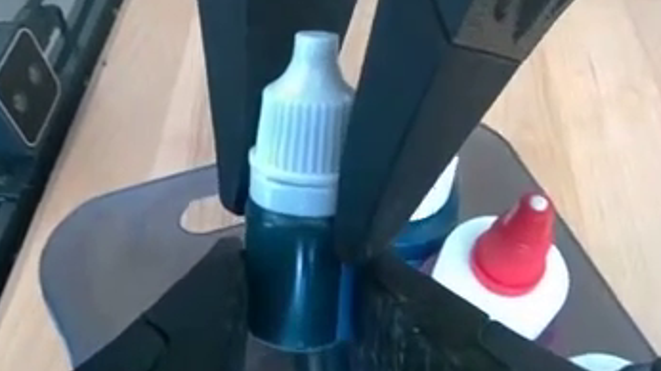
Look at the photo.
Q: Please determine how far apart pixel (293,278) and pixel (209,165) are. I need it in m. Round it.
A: I'd say 0.18 m.
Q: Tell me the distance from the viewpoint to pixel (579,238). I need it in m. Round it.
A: Pixel (579,238) sits about 0.25 m away.
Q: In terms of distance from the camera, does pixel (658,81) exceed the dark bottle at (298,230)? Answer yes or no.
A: Yes.
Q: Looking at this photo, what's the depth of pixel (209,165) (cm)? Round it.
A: That's 27 cm.
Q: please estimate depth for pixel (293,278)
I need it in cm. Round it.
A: Roughly 9 cm.
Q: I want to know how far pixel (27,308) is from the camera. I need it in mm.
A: That's 231 mm.
